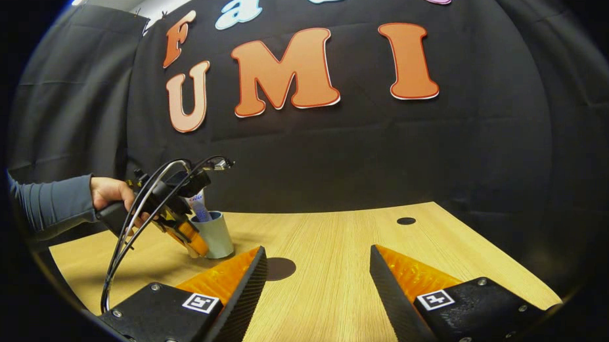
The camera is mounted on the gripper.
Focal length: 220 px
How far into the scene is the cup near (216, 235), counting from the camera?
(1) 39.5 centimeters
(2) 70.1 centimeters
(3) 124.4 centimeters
1

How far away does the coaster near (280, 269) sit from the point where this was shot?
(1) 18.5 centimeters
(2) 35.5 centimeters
2

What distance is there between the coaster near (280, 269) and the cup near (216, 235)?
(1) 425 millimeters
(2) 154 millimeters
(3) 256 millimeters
2

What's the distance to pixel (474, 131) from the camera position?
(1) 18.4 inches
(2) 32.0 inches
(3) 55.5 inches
1

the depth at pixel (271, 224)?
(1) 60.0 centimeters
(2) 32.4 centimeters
1

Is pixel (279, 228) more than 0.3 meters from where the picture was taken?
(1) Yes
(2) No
1

